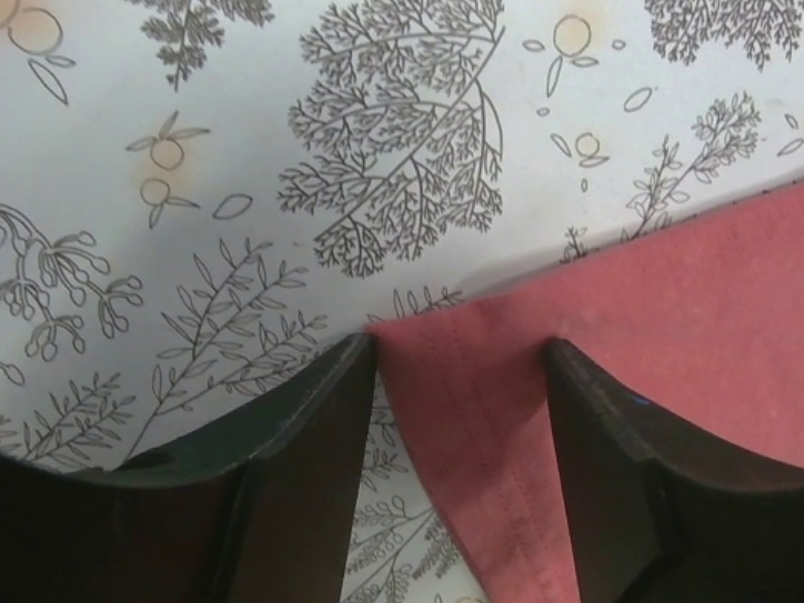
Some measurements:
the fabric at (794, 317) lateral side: right
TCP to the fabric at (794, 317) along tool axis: 0.016 m
